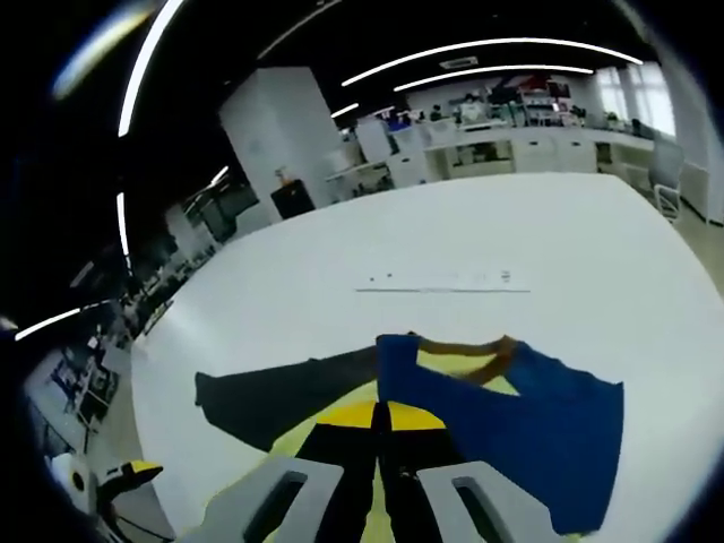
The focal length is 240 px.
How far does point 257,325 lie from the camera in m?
0.465

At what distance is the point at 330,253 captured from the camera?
60.7cm

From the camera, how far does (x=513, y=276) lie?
1.020ft

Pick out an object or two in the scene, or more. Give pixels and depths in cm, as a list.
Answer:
- blue cloth (532, 424): 15.4 cm
- brown-trimmed collar (475, 356): 23.7 cm
- bare tabletop (543, 238): 34.9 cm
- white pillar (283, 136): 215.1 cm
- thin line marking (441, 290): 34.9 cm

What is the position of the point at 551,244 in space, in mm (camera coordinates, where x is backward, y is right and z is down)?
(-328, 305, -81)

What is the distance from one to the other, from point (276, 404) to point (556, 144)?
2330mm

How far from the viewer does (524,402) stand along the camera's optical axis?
17.4 centimetres

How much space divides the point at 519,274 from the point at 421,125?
210.7 cm

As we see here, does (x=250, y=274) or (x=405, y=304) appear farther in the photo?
(x=250, y=274)

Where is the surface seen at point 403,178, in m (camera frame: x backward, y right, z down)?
(-2.073, 0.266, -1.071)

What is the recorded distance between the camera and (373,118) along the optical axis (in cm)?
189.7

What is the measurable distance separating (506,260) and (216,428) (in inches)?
21.15

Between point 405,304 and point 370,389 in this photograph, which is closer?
point 370,389

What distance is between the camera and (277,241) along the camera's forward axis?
37.56 inches

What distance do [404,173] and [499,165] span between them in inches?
102.61

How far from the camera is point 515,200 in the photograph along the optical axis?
492 mm

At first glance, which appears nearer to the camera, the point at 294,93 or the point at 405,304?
the point at 405,304

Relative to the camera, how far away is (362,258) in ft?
1.707
